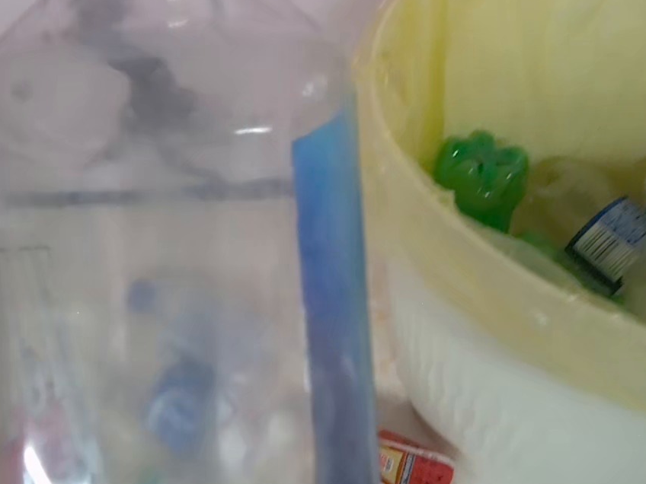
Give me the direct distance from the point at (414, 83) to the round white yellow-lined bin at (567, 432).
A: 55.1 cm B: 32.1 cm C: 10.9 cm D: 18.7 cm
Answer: D
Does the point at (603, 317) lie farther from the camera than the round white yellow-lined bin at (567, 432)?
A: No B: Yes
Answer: A
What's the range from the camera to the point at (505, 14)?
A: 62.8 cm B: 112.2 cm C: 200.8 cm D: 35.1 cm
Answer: D
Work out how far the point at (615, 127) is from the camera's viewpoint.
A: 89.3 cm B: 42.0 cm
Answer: B
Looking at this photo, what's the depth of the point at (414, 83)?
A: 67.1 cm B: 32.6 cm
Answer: B
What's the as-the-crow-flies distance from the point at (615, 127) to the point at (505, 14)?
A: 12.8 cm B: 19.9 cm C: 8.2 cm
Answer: A
